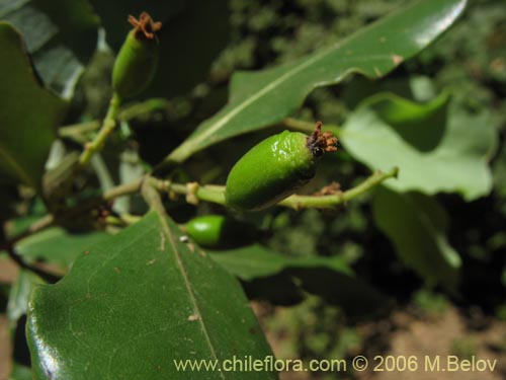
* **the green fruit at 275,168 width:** 0.7 cm
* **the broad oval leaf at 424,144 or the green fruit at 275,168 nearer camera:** the green fruit
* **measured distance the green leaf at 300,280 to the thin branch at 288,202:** 3.6 cm
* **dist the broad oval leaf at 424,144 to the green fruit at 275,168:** 7.3 cm
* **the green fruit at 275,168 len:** 1.4 cm
